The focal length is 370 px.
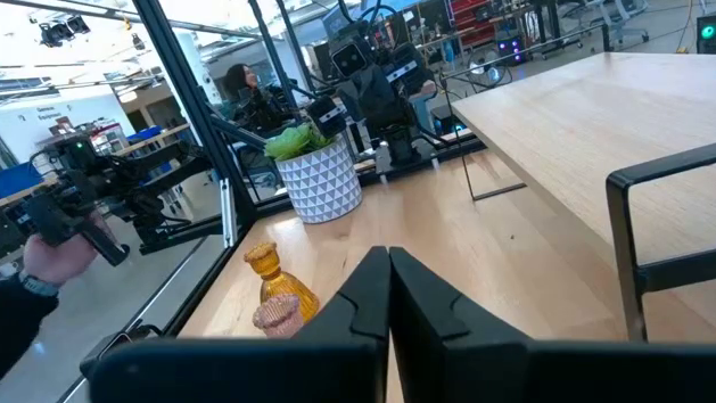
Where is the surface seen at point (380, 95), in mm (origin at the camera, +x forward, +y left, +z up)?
(580, -35, 166)

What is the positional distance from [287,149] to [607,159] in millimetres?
518

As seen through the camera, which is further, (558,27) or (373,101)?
(558,27)

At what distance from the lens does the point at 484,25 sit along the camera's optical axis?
193.09 inches

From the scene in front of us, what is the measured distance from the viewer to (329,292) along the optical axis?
45.0 cm

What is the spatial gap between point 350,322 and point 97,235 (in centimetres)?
48.9

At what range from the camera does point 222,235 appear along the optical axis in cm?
78.9

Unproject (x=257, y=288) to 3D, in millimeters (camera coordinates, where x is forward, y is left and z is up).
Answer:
(517, 140, -121)

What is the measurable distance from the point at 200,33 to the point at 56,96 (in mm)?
1634

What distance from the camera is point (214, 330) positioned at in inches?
17.95

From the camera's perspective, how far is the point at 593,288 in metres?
0.314

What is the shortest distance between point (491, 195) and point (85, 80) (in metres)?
4.976

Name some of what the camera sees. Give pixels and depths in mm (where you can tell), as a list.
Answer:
- pale wooden table (540, 134): 270 mm
- white patterned pot (314, 172): 622 mm
- ribbed amber-gold glass candle holder (264, 269)

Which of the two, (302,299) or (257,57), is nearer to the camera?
(302,299)

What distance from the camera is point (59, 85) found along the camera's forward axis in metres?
3.899

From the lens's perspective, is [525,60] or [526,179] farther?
[525,60]

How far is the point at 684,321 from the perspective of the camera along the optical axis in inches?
10.20

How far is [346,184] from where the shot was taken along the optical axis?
65.2cm
